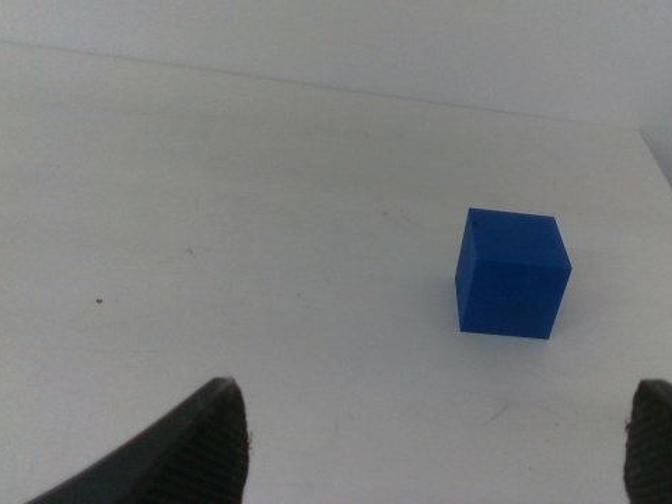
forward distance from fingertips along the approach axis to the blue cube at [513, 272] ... 20.7 cm
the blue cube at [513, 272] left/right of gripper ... right
